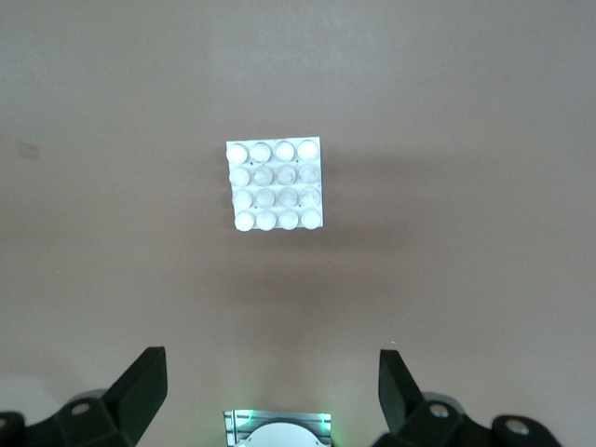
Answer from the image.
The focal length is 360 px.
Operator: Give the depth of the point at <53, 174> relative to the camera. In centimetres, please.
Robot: 52.5 centimetres
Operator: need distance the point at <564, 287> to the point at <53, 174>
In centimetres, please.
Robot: 77.8 centimetres
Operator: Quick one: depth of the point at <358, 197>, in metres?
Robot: 0.511 metres
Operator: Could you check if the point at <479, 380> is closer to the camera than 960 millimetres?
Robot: yes
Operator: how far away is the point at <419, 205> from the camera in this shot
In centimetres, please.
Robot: 50.8 centimetres
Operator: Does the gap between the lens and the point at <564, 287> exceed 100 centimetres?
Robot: no
